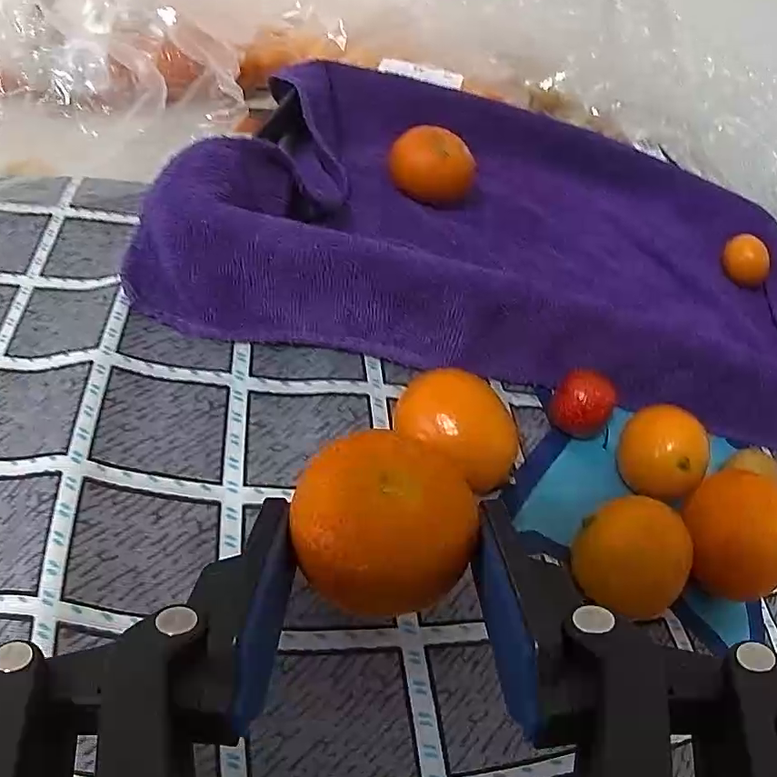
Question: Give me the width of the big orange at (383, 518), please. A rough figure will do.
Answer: about 0.04 m

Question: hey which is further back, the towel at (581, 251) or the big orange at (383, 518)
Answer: the towel

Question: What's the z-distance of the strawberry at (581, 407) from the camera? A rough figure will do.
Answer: about 0.17 m

